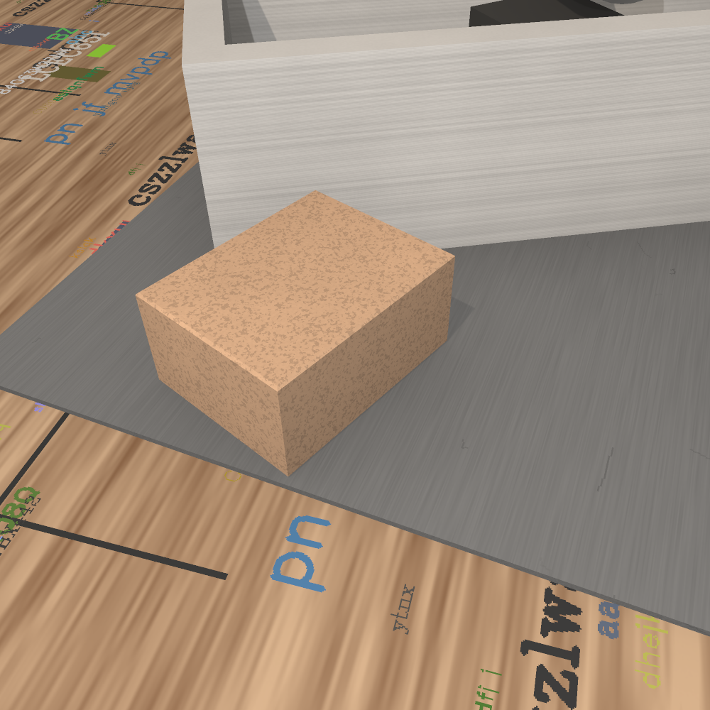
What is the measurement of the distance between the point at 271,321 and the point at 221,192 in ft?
0.238

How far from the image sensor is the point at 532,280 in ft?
0.845

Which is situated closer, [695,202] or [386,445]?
[386,445]

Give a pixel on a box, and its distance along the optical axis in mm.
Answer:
(298, 324), 189 mm

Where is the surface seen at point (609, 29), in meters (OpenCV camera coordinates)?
(0.079, -0.101, 0.227)

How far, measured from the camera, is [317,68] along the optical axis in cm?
21.9

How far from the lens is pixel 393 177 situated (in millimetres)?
249

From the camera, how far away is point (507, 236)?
27.3cm

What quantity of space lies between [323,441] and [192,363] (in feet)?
0.138

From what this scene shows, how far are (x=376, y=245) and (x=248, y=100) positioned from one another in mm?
60

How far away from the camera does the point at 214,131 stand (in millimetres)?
228

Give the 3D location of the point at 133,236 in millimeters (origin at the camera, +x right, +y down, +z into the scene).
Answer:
(-85, -46, 281)

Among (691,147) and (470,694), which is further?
(691,147)

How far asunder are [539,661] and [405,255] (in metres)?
0.112

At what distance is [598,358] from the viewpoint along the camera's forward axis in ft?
0.750

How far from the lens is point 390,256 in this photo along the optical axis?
0.691 ft

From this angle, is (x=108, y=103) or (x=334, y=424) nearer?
(x=334, y=424)

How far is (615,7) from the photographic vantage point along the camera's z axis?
1.347 feet
